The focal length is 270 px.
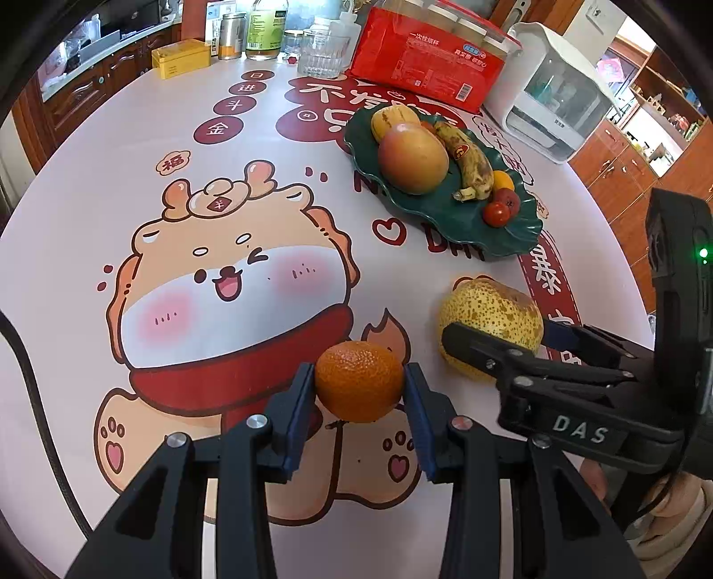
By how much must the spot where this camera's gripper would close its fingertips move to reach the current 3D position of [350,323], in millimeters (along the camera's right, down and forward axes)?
(-2, -21, 40)

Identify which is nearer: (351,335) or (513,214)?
(351,335)

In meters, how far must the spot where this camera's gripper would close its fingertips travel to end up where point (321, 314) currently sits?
0.05

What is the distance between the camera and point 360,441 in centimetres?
14.1

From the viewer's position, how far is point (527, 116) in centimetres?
38.9

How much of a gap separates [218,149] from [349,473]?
285 mm

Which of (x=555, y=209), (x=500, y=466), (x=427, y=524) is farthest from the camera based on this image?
(x=555, y=209)

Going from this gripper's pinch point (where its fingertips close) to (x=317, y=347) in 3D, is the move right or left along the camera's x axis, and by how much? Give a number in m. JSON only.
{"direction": "left", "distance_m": 0.022}

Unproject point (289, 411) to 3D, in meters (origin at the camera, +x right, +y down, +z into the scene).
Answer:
(-0.021, 0.035, 0.082)

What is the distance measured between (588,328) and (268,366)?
0.726ft

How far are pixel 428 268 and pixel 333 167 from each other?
0.13 meters

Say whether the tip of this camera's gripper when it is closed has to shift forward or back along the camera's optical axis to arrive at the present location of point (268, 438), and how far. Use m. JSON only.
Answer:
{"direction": "back", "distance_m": 0.059}

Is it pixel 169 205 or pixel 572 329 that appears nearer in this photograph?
pixel 572 329

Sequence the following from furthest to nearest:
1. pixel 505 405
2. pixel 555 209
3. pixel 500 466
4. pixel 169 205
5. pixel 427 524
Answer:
pixel 555 209, pixel 169 205, pixel 427 524, pixel 505 405, pixel 500 466

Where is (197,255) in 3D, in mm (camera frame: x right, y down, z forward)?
(-106, -31, 162)

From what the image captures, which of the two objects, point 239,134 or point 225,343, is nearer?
point 225,343

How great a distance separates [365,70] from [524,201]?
13.40 inches

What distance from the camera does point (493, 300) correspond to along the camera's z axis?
0.14m

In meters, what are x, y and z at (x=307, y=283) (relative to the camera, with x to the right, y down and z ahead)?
(-0.030, -0.012, 0.174)

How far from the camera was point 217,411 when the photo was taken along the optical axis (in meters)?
0.13

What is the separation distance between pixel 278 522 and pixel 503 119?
0.69 metres

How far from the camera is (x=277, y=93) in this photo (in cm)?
28.5

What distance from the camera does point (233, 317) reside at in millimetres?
152

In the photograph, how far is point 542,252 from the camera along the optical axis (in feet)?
0.89

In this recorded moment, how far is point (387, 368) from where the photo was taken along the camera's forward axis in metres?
0.11

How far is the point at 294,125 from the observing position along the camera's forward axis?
0.25 meters

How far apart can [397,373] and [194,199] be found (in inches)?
7.70
